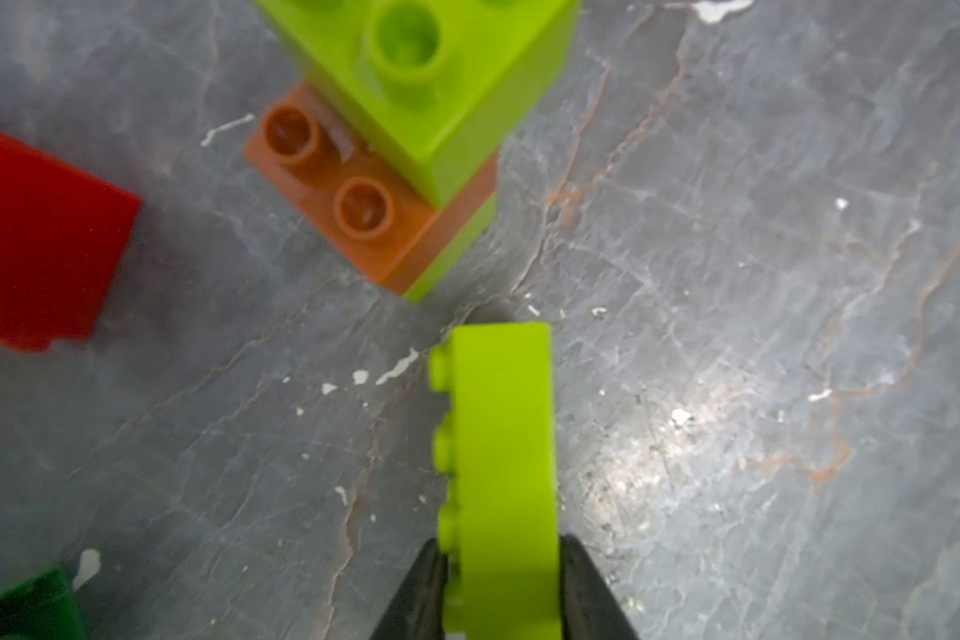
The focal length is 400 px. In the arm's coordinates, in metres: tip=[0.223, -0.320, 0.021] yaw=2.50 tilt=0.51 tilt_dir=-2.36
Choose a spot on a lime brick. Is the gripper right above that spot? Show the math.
Lime brick: pixel (500, 473)
Where the gripper would land: (499, 574)
Error right in the image ~ -0.001 m
Error up in the image ~ 0.026 m
Image right, in the arm's axes = (cos(yaw), sin(yaw)) = (cos(2.50), sin(2.50)) = (-0.801, 0.598)
Image up, in the arm's axes = (-sin(yaw), cos(yaw)) = (-0.598, -0.801)
Move = error right * image right + error up * image up = -0.001 * (-0.801, 0.598) + 0.026 * (-0.598, -0.801) = (-0.015, -0.021) m
Target = tip + move = (0.223, -0.320) + (-0.015, -0.021) = (0.208, -0.341) m
Distance to move = sqrt((-0.015)**2 + (-0.021)**2) = 0.026 m
Lined up (within 0.02 m)? 0.026 >= 0.02, so no
